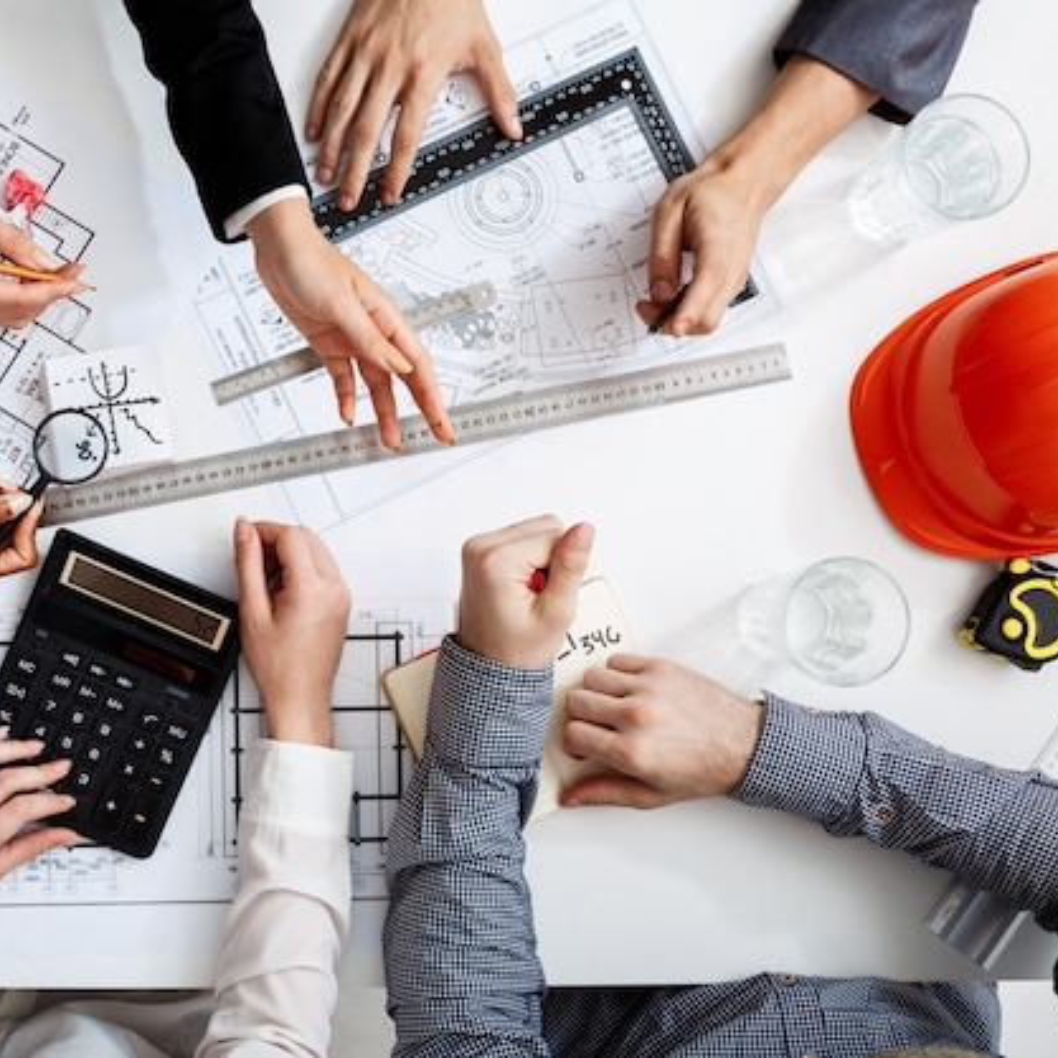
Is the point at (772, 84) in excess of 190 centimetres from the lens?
No.
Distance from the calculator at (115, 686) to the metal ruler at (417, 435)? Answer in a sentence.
The real-world distance between the metal ruler at (417, 435) and the calculator at (115, 686) is approximately 26.1 centimetres.
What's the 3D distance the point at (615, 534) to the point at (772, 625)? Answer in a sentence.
The real-world distance between the point at (615, 534) and the point at (772, 625) is approximately 12.0 centimetres.
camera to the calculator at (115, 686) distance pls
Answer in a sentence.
The estimated depth of the calculator at (115, 686) from the camera is 105.9 centimetres.
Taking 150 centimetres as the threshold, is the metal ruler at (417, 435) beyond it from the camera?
No.
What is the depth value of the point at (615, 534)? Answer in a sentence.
The distance from the camera to the point at (615, 534) is 106.6 centimetres.
